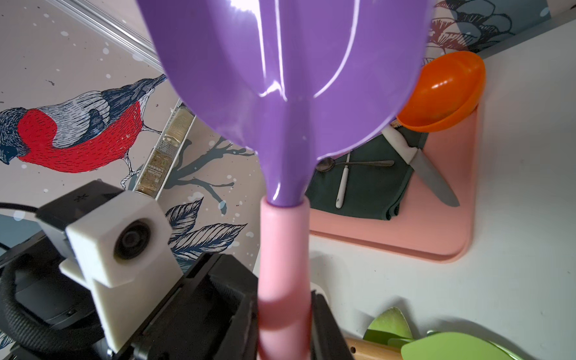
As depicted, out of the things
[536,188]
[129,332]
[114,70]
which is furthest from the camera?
[114,70]

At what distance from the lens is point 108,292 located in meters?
0.100

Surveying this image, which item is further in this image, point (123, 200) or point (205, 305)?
point (205, 305)

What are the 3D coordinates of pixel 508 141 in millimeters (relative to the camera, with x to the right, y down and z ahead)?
(271, -44, 279)

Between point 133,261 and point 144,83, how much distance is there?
658 millimetres

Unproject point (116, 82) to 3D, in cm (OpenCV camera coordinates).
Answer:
(-45.1, -23.8, 55.6)

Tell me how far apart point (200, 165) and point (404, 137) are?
1.721 feet

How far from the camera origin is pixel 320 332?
72 millimetres

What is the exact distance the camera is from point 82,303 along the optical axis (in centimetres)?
13.8

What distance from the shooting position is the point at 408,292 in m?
0.297

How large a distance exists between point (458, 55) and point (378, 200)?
0.732 feet

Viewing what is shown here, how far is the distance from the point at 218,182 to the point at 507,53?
652 mm

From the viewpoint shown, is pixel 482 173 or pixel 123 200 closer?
pixel 123 200

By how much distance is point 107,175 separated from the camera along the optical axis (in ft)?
1.773

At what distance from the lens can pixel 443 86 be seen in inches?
13.61

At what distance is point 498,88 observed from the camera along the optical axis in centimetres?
31.2

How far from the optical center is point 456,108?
331 mm

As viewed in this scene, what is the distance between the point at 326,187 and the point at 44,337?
0.441 meters

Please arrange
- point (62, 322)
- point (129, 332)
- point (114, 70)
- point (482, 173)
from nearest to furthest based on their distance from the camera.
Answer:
point (129, 332) < point (62, 322) < point (482, 173) < point (114, 70)

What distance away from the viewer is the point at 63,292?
0.436 ft

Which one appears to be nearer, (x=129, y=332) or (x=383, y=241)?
(x=129, y=332)

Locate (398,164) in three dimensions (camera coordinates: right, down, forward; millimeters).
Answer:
(186, -24, 377)

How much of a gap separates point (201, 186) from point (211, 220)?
10.1 centimetres
